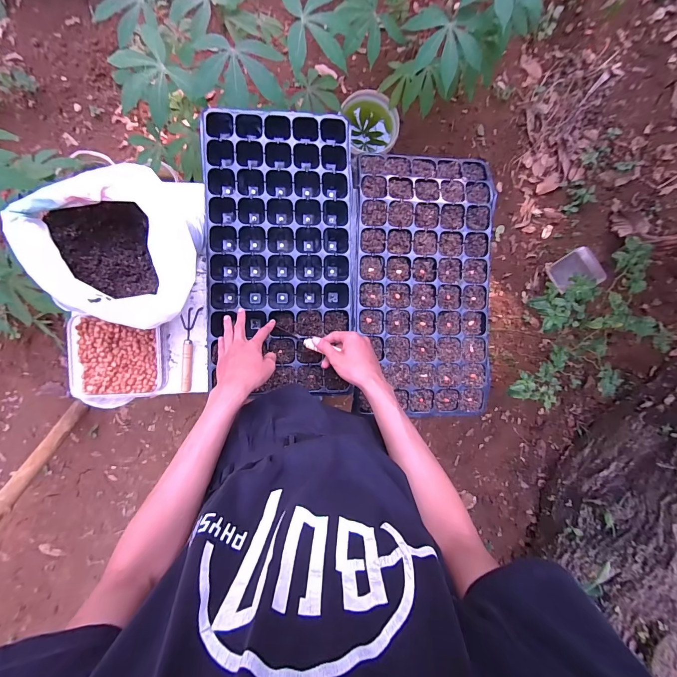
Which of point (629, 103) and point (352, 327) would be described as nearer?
point (352, 327)

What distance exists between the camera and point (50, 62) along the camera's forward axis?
1201 mm

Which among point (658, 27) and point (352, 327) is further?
point (658, 27)

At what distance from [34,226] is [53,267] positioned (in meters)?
0.07

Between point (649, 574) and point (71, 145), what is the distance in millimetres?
2771

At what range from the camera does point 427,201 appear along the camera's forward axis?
0.67m

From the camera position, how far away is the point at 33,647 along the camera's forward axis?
0.835ft

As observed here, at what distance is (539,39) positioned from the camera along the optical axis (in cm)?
137.0

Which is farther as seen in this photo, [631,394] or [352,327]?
[631,394]

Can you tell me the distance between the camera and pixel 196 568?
0.26 metres

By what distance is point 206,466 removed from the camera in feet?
1.43

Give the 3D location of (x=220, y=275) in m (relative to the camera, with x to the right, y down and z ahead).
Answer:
(-0.231, -0.122, 0.671)

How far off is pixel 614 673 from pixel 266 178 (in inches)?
28.78

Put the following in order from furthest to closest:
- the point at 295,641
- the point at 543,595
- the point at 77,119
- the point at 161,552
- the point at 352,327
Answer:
1. the point at 77,119
2. the point at 352,327
3. the point at 161,552
4. the point at 543,595
5. the point at 295,641

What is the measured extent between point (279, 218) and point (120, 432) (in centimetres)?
119.2

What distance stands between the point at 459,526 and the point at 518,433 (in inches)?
61.91

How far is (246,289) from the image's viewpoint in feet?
2.22

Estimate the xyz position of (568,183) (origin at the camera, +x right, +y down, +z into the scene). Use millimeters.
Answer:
(986, -663, 1468)

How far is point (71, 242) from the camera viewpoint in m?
0.54

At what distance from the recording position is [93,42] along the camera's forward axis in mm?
1196

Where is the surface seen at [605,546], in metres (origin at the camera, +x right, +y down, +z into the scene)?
(1.155, 0.899, 1.483)

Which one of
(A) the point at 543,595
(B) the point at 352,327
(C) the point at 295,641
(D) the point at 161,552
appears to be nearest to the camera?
(C) the point at 295,641

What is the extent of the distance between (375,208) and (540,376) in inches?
26.72
